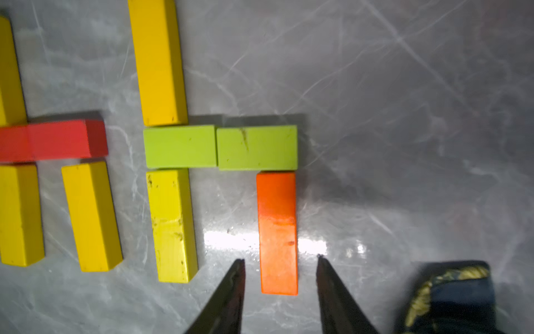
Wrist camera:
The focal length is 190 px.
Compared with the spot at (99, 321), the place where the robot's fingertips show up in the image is higher.
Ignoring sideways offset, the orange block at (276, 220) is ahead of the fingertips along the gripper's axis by 1.8 in.
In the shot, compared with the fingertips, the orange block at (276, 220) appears higher.
